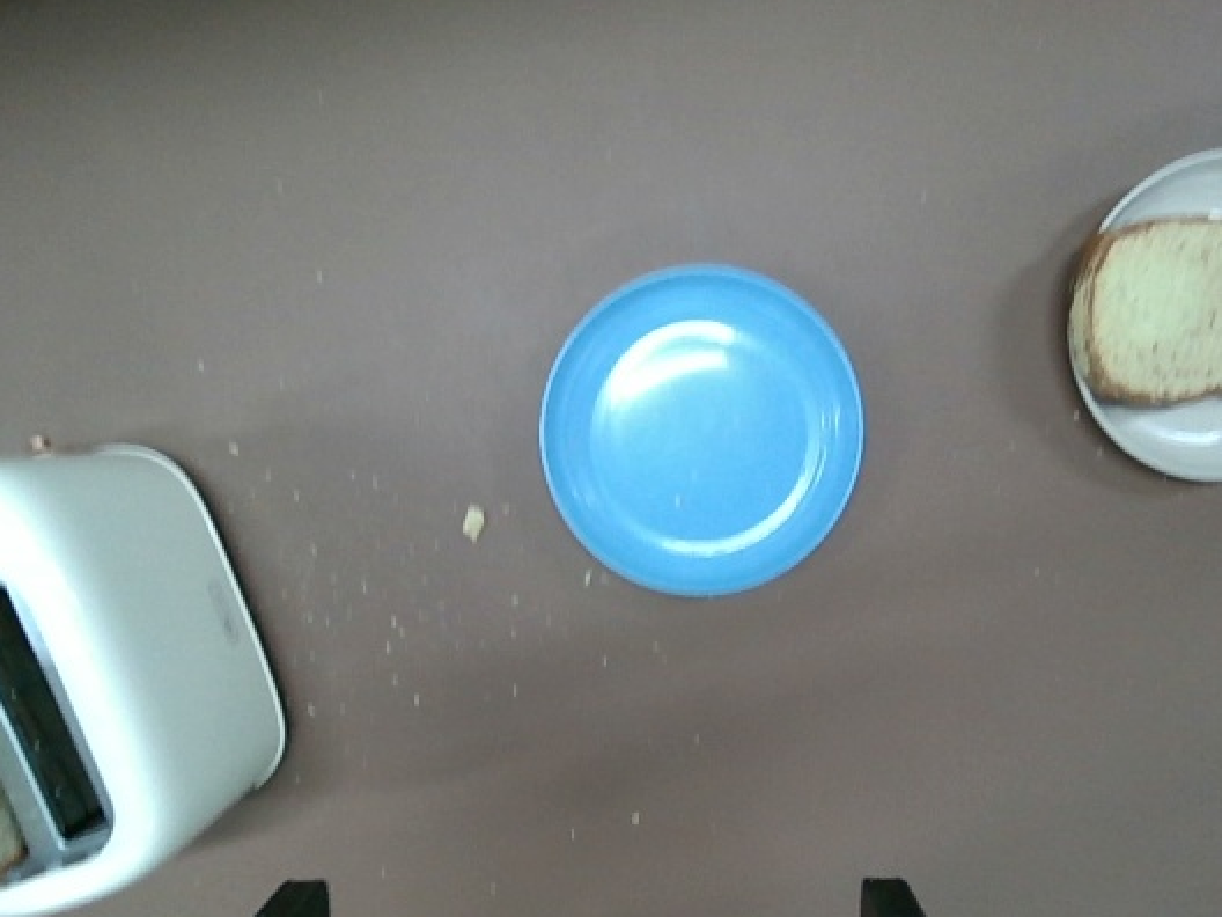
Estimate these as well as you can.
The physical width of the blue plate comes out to 199mm.
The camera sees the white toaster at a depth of 421mm.
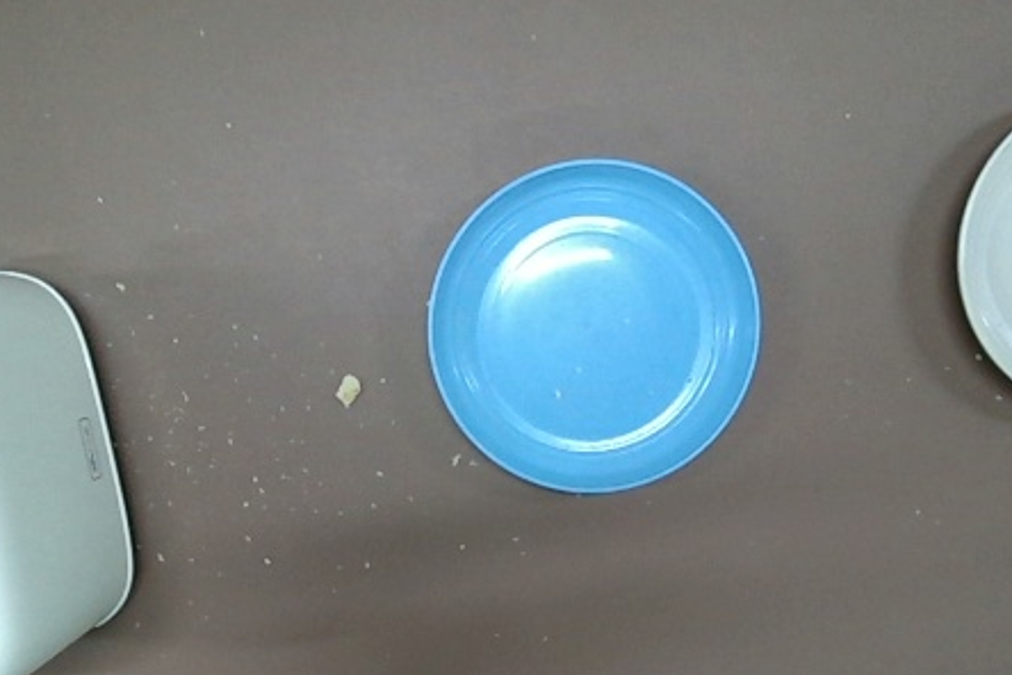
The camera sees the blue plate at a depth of 542mm.
